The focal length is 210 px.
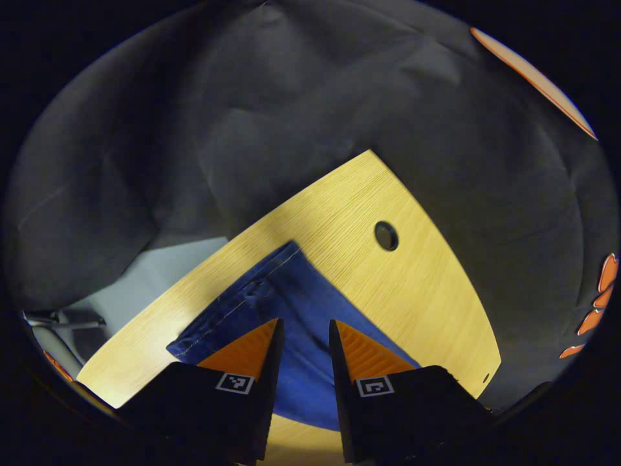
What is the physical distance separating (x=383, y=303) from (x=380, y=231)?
0.136m

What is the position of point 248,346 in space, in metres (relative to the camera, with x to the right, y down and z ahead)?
(-0.036, 0.075, 0.099)

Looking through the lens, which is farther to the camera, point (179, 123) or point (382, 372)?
point (179, 123)

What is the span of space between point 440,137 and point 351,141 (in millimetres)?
184

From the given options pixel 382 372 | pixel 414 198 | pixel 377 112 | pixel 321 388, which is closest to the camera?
pixel 382 372

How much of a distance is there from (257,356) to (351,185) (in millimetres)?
326

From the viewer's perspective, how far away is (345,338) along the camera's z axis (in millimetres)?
113

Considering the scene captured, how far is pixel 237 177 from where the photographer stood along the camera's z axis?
537mm

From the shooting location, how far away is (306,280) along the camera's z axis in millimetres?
253

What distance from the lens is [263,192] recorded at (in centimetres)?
59.4

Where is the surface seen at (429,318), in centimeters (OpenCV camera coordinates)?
(22.5, 18.1, 31.5)

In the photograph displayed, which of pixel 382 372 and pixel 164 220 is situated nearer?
pixel 382 372

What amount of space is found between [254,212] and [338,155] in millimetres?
386

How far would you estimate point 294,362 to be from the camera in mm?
205

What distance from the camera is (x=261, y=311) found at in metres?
0.215

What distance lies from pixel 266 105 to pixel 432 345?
63.9 cm

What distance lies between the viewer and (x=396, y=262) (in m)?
0.327

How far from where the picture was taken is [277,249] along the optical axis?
257 mm

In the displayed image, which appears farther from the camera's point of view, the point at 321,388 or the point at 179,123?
the point at 179,123

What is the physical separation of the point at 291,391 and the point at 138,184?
0.584 metres

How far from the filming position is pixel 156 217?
1.910 feet

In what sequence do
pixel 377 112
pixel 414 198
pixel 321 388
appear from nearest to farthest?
pixel 321 388 → pixel 377 112 → pixel 414 198

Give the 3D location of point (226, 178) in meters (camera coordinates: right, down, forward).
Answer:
(-0.238, -0.177, 0.534)
